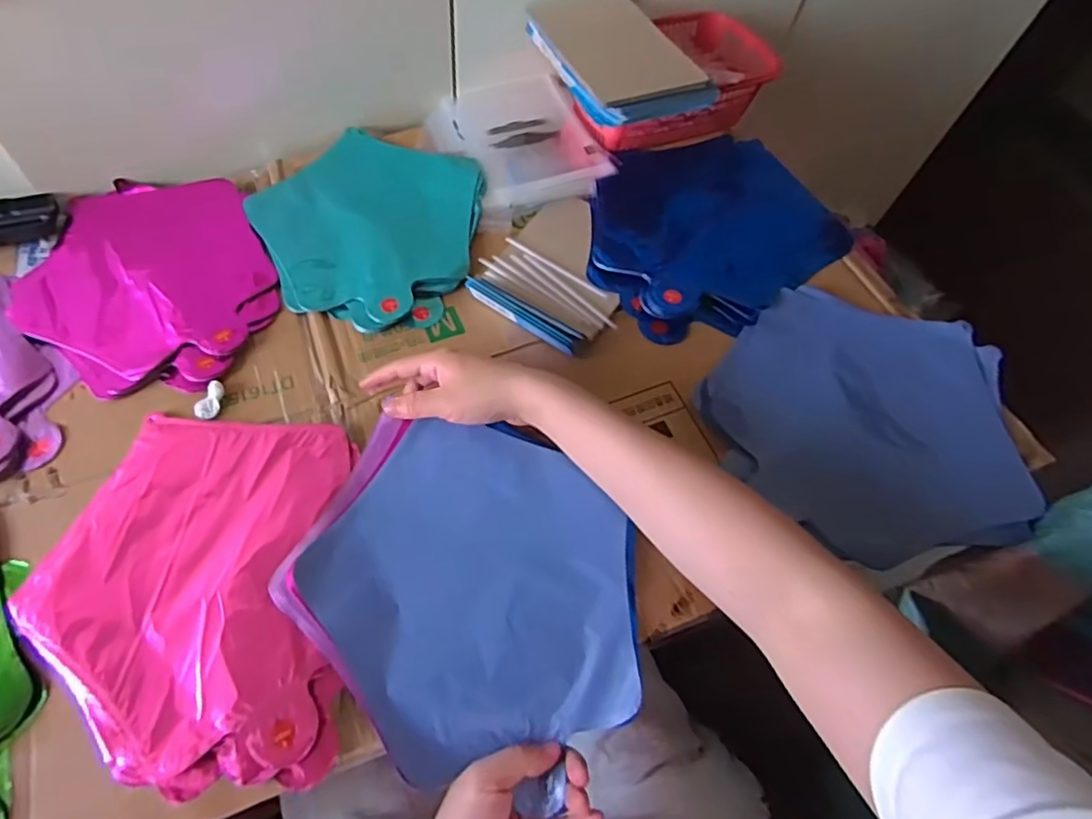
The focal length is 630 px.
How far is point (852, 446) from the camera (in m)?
0.495
